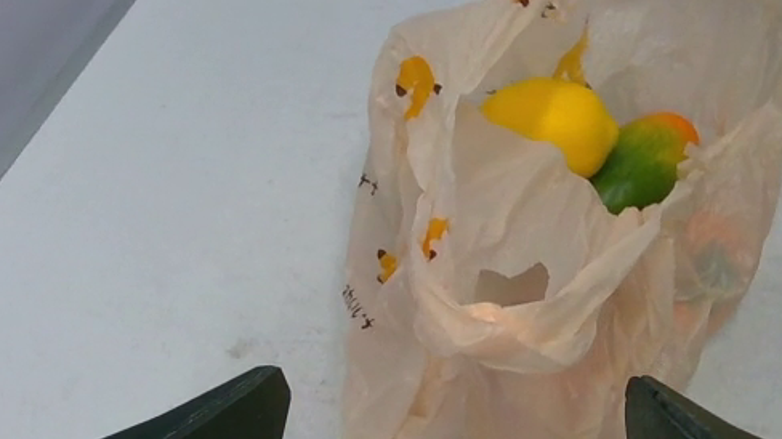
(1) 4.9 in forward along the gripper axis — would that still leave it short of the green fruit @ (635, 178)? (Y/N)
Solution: Y
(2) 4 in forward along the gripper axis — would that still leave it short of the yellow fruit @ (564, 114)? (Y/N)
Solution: Y
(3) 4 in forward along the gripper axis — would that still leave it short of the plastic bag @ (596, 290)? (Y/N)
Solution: N
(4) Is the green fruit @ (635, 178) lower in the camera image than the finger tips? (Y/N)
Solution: N
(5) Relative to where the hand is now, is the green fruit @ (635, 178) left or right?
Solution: right
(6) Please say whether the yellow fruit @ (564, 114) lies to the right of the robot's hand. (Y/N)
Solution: Y
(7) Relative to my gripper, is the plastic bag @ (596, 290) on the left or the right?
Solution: right
